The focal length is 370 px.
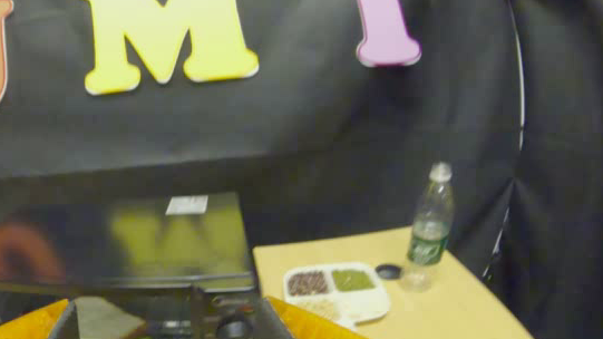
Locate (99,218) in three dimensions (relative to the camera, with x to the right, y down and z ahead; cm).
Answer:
(-25.4, 7.4, 39.9)

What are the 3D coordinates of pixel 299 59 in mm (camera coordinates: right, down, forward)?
(8, -240, 676)

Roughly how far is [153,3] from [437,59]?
25.05 inches

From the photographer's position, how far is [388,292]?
1.813ft

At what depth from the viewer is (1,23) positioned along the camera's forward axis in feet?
1.536

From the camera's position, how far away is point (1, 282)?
0.733 feet

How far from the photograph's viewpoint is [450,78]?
0.777 m

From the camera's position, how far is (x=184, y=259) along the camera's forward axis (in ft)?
1.027

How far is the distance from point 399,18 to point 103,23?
627 millimetres

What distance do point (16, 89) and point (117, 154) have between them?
269 mm

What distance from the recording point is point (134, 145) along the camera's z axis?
0.623 metres

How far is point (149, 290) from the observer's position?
261 mm

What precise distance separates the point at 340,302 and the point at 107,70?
0.625 meters

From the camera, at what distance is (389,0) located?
2.271 ft

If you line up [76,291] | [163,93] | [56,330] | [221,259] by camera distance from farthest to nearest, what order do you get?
[163,93] → [221,259] → [76,291] → [56,330]

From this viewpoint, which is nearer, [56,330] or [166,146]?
[56,330]

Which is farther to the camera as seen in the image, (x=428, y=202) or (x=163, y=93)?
(x=163, y=93)

